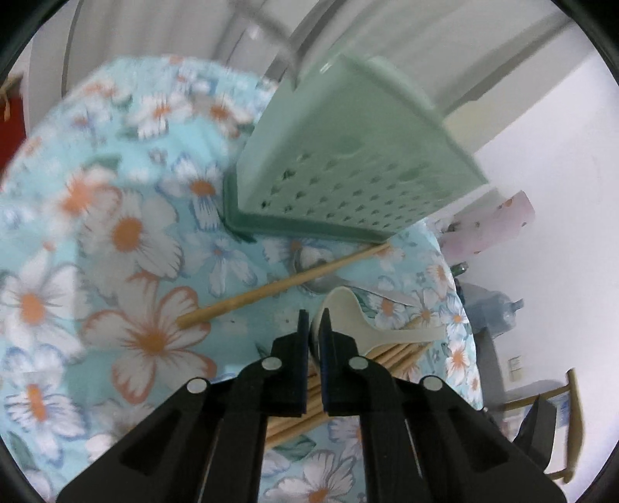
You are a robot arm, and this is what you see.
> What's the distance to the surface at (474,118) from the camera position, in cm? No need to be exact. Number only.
82
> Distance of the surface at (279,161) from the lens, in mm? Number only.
112
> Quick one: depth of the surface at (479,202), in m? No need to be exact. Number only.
1.21
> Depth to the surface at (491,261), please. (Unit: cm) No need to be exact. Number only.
123
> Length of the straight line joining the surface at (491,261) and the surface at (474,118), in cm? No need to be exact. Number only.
90
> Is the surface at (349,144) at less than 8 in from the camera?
Yes.
